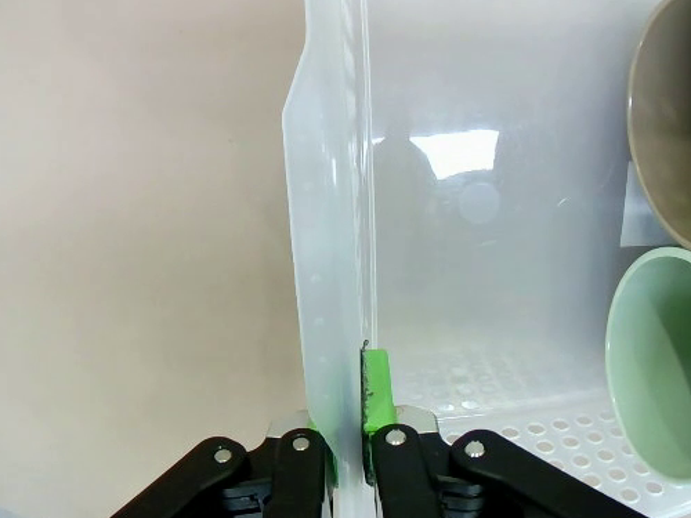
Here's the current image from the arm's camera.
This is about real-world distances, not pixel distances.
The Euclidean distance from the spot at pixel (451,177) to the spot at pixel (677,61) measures 110 millimeters.
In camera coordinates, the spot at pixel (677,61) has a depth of 158 millimeters.
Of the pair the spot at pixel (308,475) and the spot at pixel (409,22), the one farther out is the spot at pixel (409,22).
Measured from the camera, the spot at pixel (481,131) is 197 millimeters away.
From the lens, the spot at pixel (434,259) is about 216 millimeters away.
